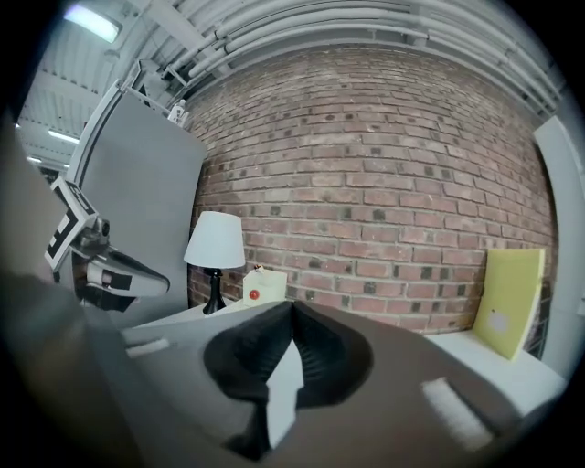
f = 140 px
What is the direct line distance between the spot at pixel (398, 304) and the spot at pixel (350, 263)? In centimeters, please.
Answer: 21.6 cm
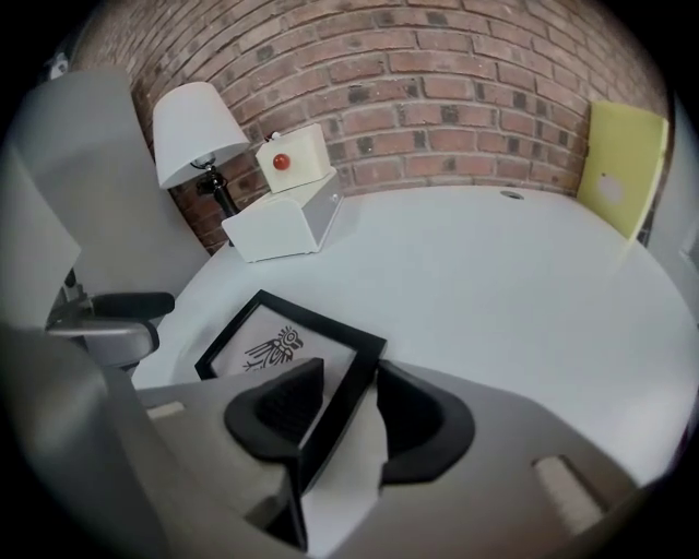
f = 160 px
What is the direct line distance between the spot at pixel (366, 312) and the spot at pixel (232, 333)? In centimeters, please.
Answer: 13.8 cm
